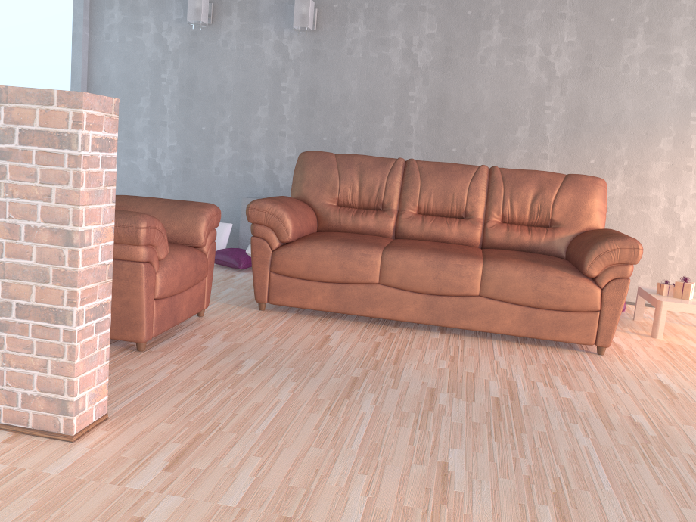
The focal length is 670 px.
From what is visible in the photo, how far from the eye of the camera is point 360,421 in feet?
8.00

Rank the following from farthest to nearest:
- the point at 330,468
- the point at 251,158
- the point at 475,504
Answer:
the point at 251,158 → the point at 330,468 → the point at 475,504

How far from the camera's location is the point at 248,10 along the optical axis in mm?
5450

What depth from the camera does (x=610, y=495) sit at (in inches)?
80.4

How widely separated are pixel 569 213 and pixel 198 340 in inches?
95.5

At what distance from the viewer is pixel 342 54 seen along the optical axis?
5.37 metres

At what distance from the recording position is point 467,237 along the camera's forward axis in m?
4.24

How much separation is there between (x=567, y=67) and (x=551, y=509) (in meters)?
3.98

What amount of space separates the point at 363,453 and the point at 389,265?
5.56 ft

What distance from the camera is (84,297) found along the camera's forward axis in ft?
6.69

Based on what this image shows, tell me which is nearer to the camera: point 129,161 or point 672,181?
point 672,181

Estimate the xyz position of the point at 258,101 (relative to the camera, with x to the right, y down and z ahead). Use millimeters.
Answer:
(-742, -1319, 5539)

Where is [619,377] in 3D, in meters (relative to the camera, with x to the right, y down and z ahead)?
(1.32, 0.56, 3.27)

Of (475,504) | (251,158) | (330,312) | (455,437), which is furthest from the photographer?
(251,158)

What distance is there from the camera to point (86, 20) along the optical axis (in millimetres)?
5671

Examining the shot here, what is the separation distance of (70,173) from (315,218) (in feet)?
8.41

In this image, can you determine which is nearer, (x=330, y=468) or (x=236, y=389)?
(x=330, y=468)

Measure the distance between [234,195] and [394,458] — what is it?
12.7 feet

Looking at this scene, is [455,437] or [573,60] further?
[573,60]

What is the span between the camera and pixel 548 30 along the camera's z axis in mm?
5068

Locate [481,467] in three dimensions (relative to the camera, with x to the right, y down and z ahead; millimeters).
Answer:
(426, 659, 2146)

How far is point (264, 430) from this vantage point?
2.28 m

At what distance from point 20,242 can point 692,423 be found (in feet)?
8.48
